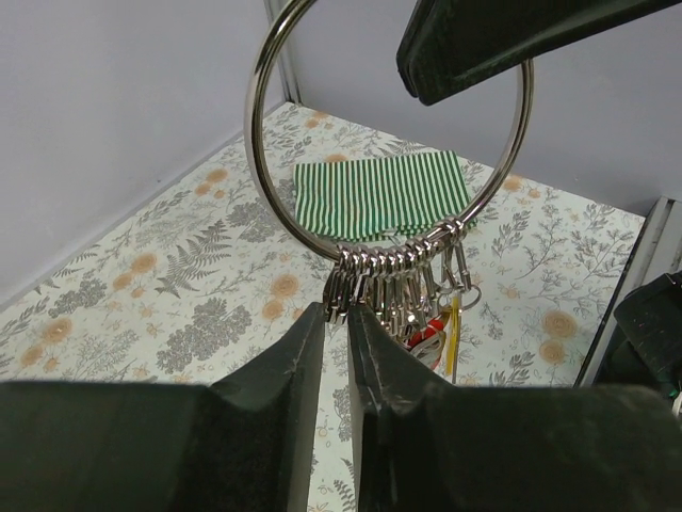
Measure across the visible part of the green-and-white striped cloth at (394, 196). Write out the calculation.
True size ≈ 26.3 cm
Edges: (297, 206), (465, 190)
Size in the image = sqrt((465 - 297)^2 + (206 - 190)^2) = 169 px
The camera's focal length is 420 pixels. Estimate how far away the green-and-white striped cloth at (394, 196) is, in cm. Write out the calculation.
Depth = focal length * true size / size in the image = 420 * 26.3 / 169 = 65.4 cm
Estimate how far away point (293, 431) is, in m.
0.065
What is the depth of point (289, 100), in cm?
94.1
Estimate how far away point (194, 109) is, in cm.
77.1
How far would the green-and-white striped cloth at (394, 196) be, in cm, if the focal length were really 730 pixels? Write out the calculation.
Depth = focal length * true size / size in the image = 730 * 26.3 / 169 = 113.6 cm
